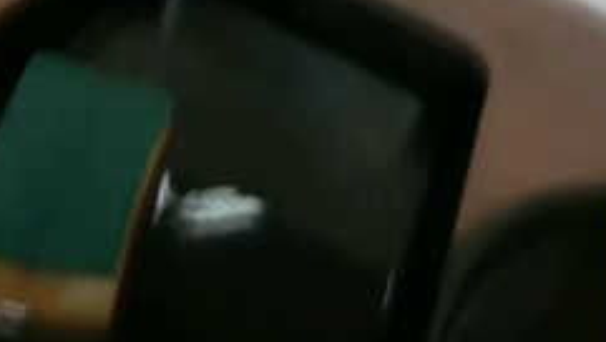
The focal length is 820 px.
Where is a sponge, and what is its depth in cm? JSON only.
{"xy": [54, 207], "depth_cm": 25.3}
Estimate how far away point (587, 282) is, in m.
0.372
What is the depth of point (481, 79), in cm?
39.6
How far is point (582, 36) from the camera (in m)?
0.577
